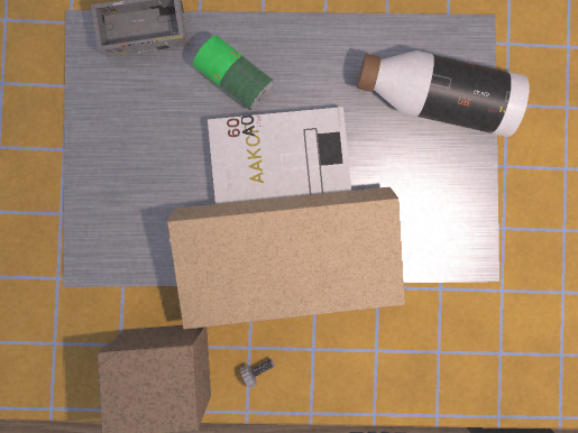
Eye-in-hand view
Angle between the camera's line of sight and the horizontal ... 87 deg
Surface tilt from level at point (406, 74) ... 27 deg
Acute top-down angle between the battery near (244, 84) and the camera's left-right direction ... 38 deg
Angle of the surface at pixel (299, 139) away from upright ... 90 deg
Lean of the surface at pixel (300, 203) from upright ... 16 deg
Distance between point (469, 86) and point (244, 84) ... 18 cm
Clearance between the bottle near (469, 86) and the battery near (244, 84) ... 7 cm
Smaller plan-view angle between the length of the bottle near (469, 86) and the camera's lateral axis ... 12 deg
